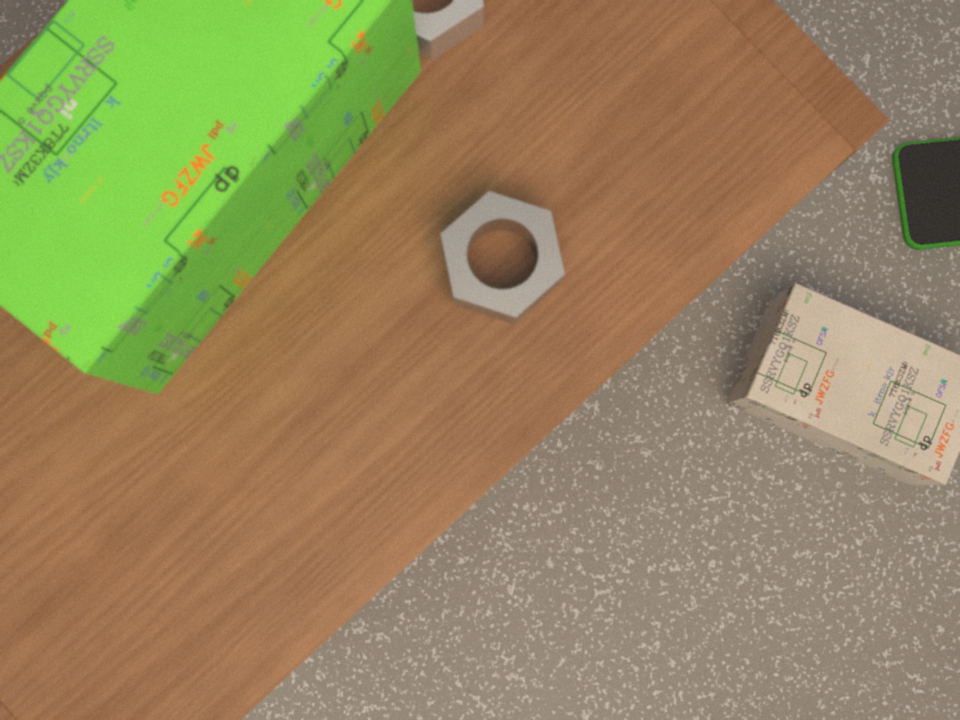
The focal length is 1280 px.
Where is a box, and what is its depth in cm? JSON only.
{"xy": [854, 386], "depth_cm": 75.0}
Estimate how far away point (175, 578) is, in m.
0.371
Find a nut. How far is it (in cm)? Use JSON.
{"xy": [518, 223], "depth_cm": 36.6}
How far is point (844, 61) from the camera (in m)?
0.835
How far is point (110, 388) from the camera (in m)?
0.376
